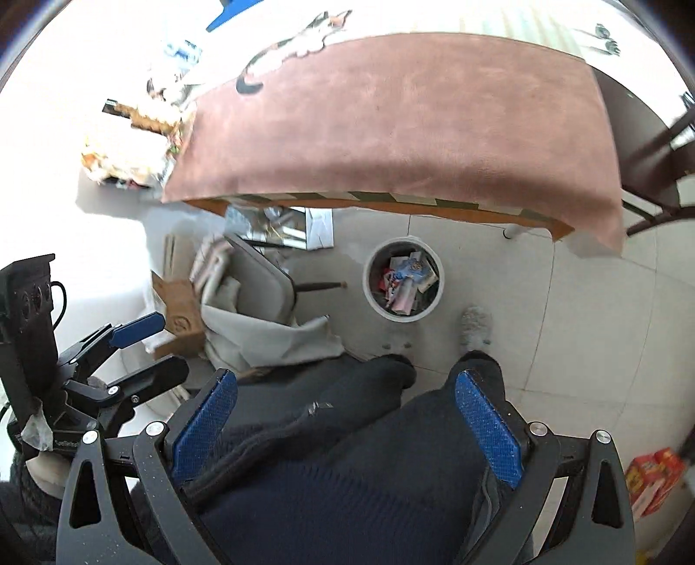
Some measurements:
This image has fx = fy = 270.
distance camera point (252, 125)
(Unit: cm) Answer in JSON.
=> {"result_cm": 41.3}
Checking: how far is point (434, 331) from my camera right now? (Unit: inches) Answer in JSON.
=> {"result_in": 38.8}
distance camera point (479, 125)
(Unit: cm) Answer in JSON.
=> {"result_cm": 26.0}
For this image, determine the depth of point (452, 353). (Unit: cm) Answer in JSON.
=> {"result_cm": 95.7}
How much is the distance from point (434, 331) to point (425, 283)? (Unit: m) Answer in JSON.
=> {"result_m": 0.287}
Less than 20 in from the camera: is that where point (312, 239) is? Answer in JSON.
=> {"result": false}
